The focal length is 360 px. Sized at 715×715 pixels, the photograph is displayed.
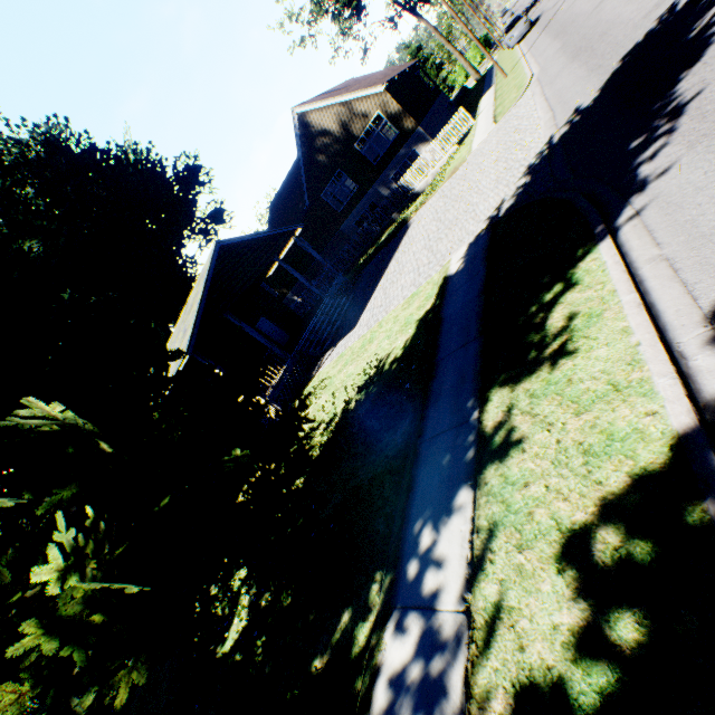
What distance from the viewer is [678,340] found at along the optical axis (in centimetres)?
335

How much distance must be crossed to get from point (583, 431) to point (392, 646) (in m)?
2.91

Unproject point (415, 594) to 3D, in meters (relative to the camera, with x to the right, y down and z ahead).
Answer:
(0.62, 2.57, 3.87)

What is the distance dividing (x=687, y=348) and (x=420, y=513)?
3298mm

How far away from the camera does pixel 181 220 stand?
35.0 metres

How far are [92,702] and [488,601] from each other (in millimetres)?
4745

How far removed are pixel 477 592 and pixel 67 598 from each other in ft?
13.0

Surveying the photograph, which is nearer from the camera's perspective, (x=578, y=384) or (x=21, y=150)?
(x=578, y=384)

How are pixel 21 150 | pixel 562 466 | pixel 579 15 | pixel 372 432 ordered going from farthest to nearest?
pixel 21 150, pixel 579 15, pixel 372 432, pixel 562 466

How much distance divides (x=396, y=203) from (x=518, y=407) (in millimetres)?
25408

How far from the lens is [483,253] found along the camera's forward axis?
321 inches

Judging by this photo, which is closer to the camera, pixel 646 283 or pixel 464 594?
pixel 464 594

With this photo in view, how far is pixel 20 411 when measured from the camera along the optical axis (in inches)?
123

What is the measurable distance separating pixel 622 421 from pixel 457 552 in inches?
81.0

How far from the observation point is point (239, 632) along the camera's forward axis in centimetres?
661

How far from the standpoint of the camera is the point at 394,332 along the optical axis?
10141 millimetres

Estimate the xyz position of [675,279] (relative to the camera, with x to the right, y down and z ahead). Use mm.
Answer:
(3358, -820, 3777)

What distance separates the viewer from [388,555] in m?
4.59

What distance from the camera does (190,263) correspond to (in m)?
39.4

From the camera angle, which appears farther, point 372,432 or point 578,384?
point 372,432

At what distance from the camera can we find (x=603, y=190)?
589 cm

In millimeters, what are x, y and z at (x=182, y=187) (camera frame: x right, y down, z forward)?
(-18233, -17767, 37281)

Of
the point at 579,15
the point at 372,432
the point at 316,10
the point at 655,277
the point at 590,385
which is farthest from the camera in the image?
the point at 316,10
